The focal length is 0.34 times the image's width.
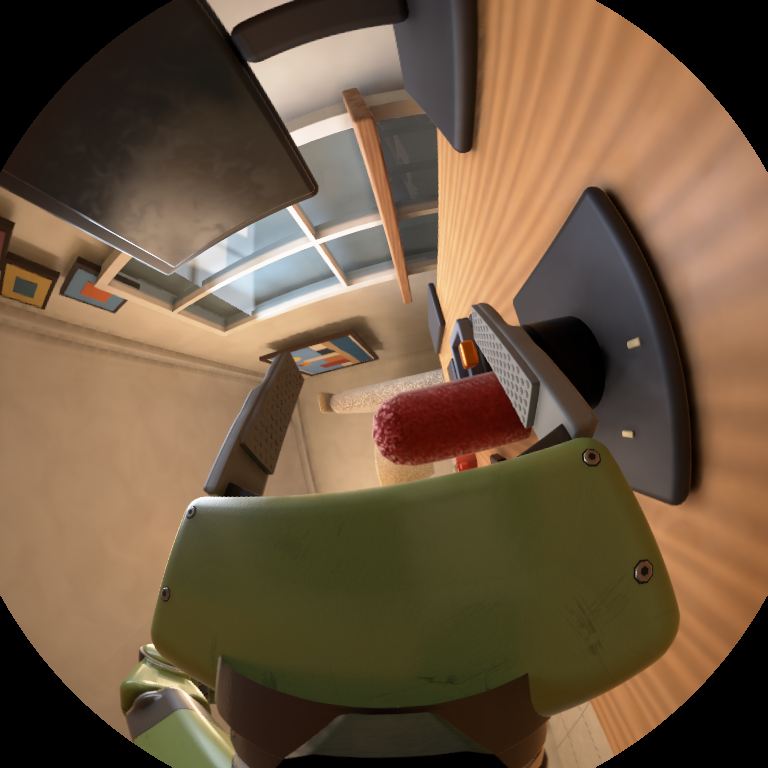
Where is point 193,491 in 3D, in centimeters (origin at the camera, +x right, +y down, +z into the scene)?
(-174.8, 98.6, 184.3)

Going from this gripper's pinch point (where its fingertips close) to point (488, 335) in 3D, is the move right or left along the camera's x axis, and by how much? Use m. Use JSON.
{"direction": "right", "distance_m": 0.048}

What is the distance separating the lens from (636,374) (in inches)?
2.68

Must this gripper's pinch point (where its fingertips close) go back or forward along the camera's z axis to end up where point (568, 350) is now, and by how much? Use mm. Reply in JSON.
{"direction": "back", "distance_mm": 52}

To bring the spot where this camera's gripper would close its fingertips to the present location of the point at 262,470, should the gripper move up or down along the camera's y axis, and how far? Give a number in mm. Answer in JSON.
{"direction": "down", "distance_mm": 59}

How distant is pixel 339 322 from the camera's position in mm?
2290

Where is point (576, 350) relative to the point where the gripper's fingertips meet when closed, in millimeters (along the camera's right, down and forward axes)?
(84, 8, -52)

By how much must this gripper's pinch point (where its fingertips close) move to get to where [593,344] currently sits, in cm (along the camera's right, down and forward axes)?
(9.5, 0.5, -5.4)

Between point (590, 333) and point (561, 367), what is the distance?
26mm

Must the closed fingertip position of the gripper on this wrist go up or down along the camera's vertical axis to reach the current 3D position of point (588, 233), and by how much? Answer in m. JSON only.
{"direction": "up", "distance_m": 0.040}

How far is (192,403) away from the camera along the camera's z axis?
2.126 m

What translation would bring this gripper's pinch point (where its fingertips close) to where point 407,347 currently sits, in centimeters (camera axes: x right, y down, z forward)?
(33.1, -48.9, 352.4)

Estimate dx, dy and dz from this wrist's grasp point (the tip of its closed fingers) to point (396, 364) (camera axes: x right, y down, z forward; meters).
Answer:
(0.193, -0.276, 3.887)

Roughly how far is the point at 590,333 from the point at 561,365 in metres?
0.025

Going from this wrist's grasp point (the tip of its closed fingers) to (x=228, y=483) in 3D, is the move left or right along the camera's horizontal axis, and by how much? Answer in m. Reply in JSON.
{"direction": "left", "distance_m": 0.054}

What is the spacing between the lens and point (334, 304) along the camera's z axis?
191.9 centimetres

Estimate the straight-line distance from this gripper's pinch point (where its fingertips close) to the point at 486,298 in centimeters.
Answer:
19.4

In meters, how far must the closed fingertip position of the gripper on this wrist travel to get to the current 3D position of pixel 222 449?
0.096

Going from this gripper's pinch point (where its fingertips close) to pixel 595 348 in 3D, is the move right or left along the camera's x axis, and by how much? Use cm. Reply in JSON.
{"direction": "right", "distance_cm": 9.5}

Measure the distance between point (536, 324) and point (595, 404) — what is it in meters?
0.049
